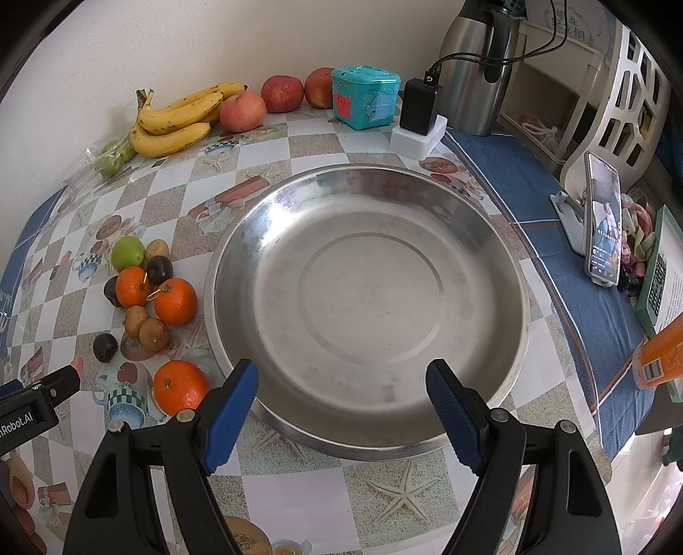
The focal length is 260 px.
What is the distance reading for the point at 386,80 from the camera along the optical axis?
253 millimetres

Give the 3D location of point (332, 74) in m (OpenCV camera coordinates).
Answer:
(-0.010, -0.303, 0.268)

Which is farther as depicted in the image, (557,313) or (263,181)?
(263,181)

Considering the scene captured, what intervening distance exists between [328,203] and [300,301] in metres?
0.098

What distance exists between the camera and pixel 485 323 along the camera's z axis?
0.178 metres

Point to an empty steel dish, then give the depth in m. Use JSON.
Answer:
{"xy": [366, 299], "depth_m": 0.195}

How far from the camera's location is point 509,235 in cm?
22.9

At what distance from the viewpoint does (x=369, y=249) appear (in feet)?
0.710

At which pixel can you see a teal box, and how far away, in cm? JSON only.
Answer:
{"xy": [365, 97], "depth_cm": 27.0}

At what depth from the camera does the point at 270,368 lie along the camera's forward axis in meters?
0.163

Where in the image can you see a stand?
(569, 222)

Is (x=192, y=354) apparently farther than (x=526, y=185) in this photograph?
No

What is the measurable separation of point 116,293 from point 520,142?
2.118ft

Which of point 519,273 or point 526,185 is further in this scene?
point 526,185

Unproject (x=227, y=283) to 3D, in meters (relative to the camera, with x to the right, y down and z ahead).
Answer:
(-0.080, -0.007, 0.173)

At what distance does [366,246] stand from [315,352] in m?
0.098

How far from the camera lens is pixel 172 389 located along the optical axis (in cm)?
12.8

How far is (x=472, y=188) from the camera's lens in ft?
0.859

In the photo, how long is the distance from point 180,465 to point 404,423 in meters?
0.128

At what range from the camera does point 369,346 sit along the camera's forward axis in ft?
0.582
